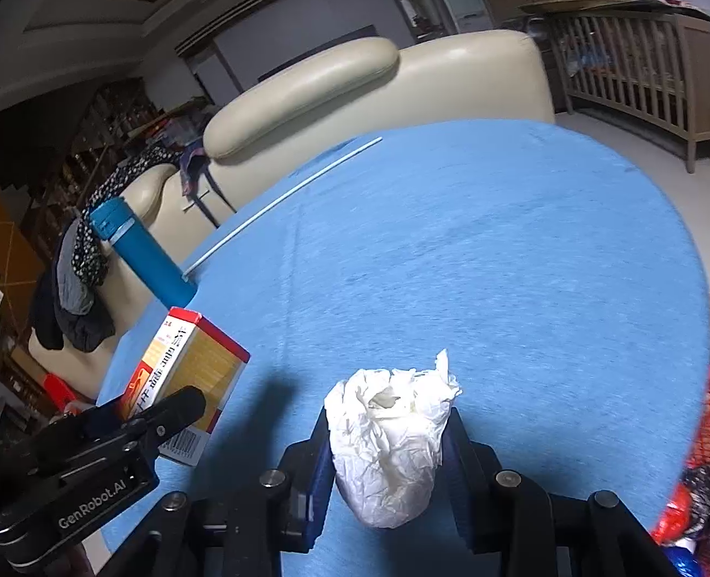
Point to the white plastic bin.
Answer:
not in this picture
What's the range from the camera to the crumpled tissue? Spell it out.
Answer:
nine centimetres
